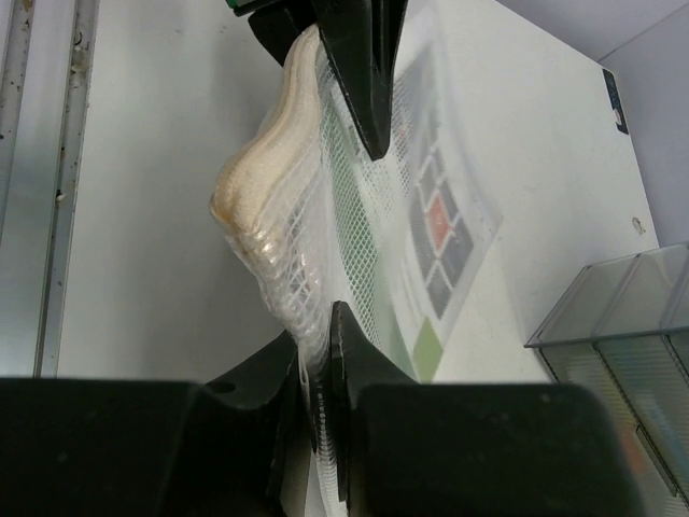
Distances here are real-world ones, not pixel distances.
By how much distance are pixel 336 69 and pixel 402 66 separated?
24.0 centimetres

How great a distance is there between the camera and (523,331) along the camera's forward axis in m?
0.387

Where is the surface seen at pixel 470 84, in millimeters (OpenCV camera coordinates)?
(133, -190, 442)

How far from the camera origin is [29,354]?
0.652ft

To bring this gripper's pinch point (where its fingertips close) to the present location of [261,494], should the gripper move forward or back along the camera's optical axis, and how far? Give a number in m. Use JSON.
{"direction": "back", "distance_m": 0.094}

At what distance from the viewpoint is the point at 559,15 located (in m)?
0.588

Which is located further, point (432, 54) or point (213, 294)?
point (432, 54)

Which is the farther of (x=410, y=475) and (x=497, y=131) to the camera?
(x=497, y=131)

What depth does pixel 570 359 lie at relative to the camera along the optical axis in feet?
1.189

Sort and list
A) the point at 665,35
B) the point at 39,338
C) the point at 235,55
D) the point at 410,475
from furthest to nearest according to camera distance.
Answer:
the point at 665,35 > the point at 235,55 > the point at 39,338 > the point at 410,475

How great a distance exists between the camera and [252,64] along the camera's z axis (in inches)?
11.91

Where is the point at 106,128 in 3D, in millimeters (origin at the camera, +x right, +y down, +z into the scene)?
(-137, -78, 239)

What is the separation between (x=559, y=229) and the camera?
1.525 feet

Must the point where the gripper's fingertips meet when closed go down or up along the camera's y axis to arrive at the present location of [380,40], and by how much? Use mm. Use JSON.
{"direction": "up", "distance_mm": 114}

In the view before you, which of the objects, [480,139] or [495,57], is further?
[495,57]

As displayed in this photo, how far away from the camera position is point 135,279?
22.7cm

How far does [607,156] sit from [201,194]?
0.565 meters

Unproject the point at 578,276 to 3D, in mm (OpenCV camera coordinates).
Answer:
(256, 12, 458)

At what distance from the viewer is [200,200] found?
0.257 m

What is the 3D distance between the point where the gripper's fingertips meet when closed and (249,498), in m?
0.101

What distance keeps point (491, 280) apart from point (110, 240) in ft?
0.994

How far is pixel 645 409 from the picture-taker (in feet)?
1.103

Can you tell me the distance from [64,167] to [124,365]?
0.114 metres

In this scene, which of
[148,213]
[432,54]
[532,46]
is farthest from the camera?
[532,46]

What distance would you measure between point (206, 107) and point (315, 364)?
0.238m

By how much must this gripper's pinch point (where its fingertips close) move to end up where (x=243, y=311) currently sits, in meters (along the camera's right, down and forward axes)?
(-0.054, 0.012, 0.104)

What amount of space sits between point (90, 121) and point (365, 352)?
22.7 centimetres
